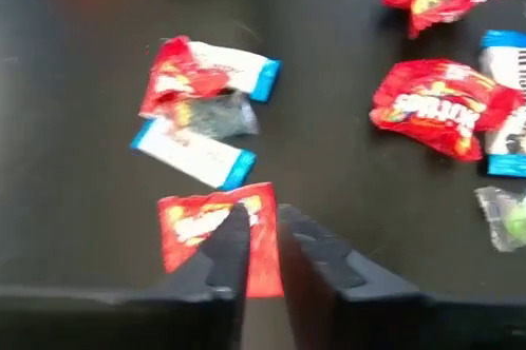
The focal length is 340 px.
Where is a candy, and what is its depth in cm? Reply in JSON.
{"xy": [440, 102], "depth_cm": 20.4}
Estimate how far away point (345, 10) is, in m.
0.255
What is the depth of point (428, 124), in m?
0.209
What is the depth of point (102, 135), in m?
0.288
